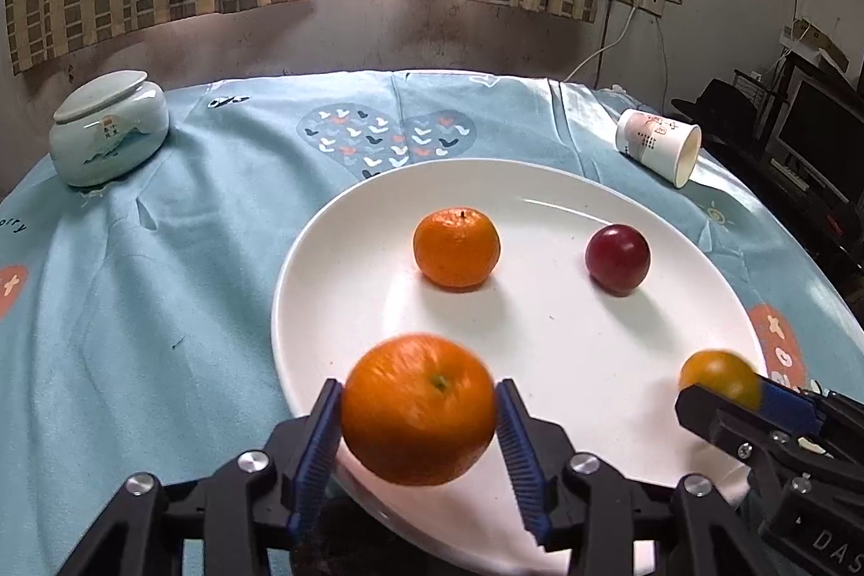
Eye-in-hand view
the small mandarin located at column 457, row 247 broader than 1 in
yep
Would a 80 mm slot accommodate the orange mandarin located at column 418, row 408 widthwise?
yep
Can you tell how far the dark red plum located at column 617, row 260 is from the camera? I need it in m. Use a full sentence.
In camera coordinates, the dark red plum located at column 617, row 260 has a depth of 0.203 m.
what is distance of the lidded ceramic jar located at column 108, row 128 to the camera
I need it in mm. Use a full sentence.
Along the camera's viewing axis, the lidded ceramic jar located at column 108, row 128 is 249 mm out.
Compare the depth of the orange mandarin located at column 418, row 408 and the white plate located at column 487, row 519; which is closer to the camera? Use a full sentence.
Of the white plate located at column 487, row 519 and the orange mandarin located at column 418, row 408, the one nearer the lens is the orange mandarin.
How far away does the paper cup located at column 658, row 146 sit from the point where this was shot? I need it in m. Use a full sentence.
Seen from the camera, the paper cup located at column 658, row 146 lies at a depth of 0.326 m.
